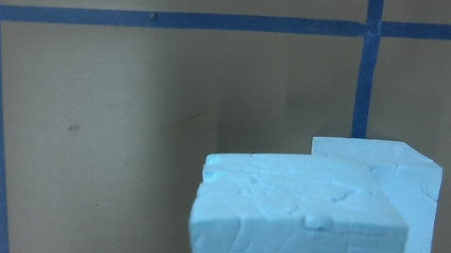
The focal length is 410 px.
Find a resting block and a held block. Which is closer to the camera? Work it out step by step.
Resting block: at (409, 201), depth ≈ 22.0 cm
Held block: at (295, 246), depth ≈ 11.6 cm
Comparison: 11.6 < 22.0
Answer: held block
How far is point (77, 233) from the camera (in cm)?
28.6
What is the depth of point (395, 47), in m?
0.266
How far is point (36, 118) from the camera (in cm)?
27.1
